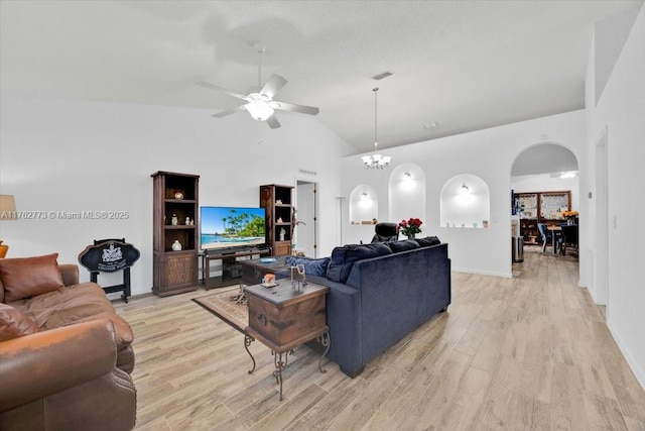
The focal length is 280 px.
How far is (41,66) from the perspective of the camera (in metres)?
3.00

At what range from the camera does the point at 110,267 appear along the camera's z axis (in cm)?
384

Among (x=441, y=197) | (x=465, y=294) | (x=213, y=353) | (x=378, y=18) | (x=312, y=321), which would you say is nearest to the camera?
(x=312, y=321)

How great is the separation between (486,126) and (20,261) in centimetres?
787

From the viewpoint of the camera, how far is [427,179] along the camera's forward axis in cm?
641

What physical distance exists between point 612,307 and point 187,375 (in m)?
4.07

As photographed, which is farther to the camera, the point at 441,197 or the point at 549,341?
the point at 441,197

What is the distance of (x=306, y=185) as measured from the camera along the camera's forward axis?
25.1 feet

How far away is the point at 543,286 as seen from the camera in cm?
459

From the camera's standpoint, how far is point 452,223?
6.30m

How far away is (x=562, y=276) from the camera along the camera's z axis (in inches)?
207

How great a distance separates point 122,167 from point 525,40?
6.13 m

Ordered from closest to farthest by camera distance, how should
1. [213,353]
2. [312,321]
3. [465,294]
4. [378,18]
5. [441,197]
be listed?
1. [312,321]
2. [213,353]
3. [378,18]
4. [465,294]
5. [441,197]

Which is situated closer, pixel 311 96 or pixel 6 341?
pixel 6 341

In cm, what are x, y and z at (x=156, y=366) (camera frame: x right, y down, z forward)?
(-137, 125, 228)

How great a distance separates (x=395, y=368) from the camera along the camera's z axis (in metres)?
2.22

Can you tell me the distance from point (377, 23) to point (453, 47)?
4.42ft

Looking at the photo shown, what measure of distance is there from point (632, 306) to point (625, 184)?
102 cm

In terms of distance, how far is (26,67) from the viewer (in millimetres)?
2982

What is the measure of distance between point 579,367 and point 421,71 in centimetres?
429

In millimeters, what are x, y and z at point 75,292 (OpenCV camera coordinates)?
(-2364, 732, 2629)

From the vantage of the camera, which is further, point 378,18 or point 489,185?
point 489,185

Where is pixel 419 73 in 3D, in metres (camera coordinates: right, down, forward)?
(1.62, -2.37, 4.59)
